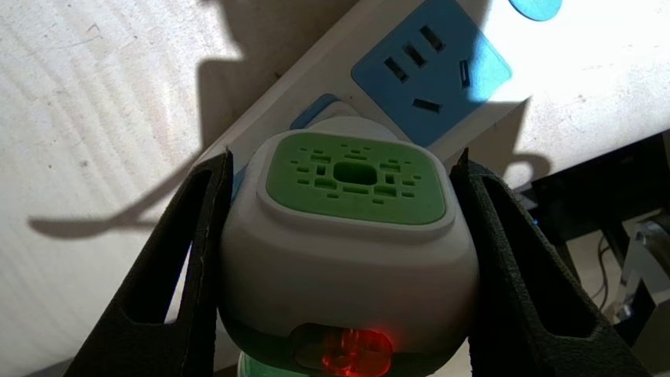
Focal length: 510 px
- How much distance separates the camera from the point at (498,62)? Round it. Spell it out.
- Fifteen centimetres.
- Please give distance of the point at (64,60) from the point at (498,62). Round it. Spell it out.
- Fifteen centimetres.
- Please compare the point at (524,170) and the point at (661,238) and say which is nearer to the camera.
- The point at (524,170).
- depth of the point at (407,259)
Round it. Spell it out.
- Eight centimetres.
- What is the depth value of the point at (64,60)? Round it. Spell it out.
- Eighteen centimetres.
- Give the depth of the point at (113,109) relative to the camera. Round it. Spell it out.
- Nineteen centimetres.
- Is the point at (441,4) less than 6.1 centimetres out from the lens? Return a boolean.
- False
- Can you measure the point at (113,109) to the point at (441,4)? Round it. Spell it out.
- Thirteen centimetres.
